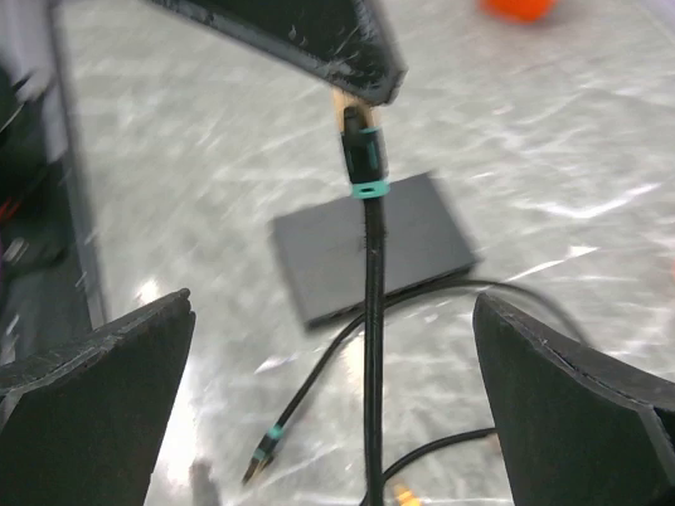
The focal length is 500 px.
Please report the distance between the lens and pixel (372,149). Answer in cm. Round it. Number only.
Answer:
16
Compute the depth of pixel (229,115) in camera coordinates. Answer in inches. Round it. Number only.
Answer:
20
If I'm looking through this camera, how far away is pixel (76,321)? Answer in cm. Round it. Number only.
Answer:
41
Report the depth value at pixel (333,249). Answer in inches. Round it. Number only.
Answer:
17
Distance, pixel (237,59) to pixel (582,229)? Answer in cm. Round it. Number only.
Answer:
41
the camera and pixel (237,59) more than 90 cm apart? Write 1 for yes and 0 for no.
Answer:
0
